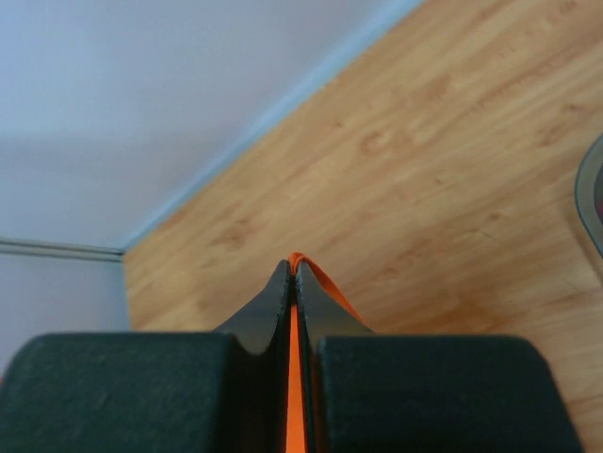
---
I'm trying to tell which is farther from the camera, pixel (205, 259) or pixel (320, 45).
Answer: That's pixel (205, 259).
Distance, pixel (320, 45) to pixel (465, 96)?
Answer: Approximately 25.1 cm.
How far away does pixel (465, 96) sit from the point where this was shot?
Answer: It's about 47.1 cm away.
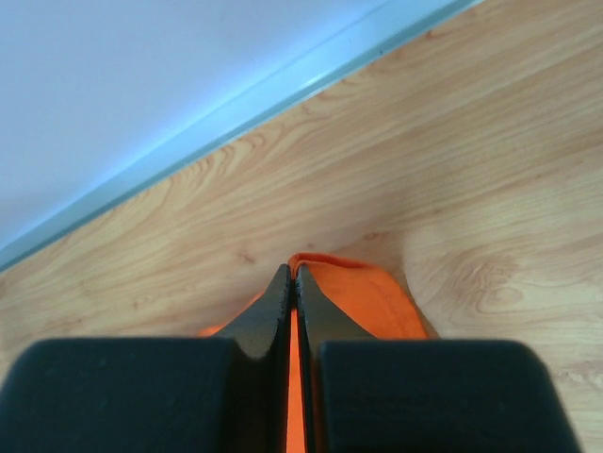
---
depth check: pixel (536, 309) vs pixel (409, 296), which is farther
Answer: I'd go with pixel (409, 296).
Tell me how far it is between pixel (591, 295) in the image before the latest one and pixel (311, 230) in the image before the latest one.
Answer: The distance is about 36.4 cm.
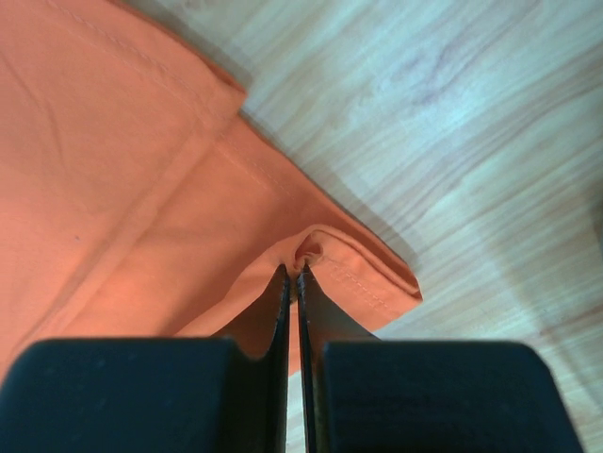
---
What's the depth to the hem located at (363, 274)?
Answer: 18.4 cm or so.
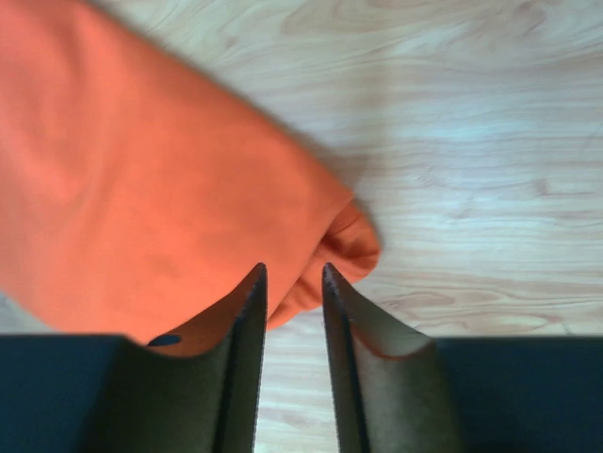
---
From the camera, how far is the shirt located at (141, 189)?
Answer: 20.1 cm from the camera.
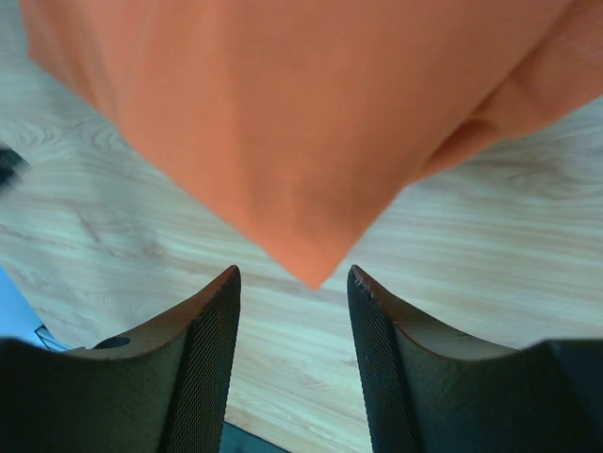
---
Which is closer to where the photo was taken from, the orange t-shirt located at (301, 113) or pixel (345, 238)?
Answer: The nearer one is the orange t-shirt located at (301, 113).
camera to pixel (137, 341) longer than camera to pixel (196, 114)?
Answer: no
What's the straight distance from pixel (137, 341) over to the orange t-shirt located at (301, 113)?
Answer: Roughly 10.4 cm in a straight line.
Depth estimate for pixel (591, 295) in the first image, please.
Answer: 36.2 cm or so.
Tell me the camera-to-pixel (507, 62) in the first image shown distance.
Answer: About 44.5 cm from the camera.
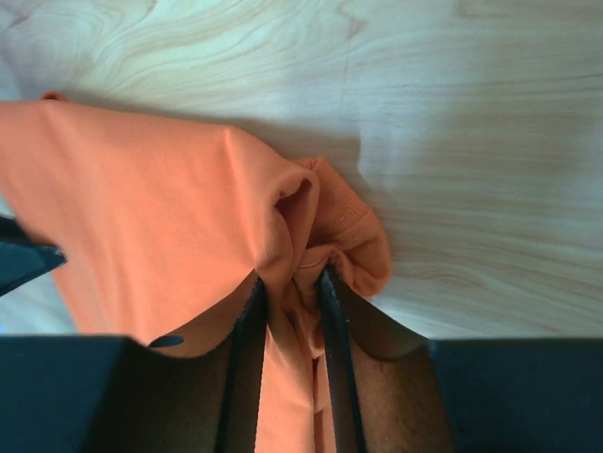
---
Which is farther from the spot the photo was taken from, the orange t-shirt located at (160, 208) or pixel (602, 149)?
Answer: The more distant is the orange t-shirt located at (160, 208).
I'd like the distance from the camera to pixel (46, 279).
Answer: Its depth is about 35.6 cm.
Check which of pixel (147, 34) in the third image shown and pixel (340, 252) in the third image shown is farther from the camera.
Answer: I'd go with pixel (340, 252) in the third image shown.
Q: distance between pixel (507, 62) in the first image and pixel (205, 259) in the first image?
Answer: 60.9 cm or so.
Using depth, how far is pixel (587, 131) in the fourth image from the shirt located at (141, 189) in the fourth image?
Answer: About 22.1 cm.
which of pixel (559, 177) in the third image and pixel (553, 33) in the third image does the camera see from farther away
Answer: Pixel (559, 177) in the third image is farther.
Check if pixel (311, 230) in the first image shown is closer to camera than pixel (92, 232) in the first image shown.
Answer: yes
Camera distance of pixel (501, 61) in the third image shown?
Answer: 13.7 cm.
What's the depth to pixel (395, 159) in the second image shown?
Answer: Estimated at 21.9 cm.
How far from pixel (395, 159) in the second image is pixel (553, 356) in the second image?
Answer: Somewhere around 13.4 cm.
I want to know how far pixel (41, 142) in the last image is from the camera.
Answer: The depth is 19.6 cm.
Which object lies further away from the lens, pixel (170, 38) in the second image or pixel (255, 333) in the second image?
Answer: Pixel (170, 38) in the second image is deeper.
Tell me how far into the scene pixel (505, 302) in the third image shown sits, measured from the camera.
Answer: 20.2 cm or so.
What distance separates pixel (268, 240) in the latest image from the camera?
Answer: 12.3 cm.
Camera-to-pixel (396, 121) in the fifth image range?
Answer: I'd estimate 13.2 cm.
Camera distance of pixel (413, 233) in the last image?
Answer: I'd estimate 12.3 cm.
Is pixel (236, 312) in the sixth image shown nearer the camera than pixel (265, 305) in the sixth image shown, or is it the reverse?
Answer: Pixel (236, 312) in the sixth image shown is nearer.
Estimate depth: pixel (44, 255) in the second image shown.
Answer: Depth: 43.6 cm.
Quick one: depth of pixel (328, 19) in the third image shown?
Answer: Somewhere near 13.1 cm.
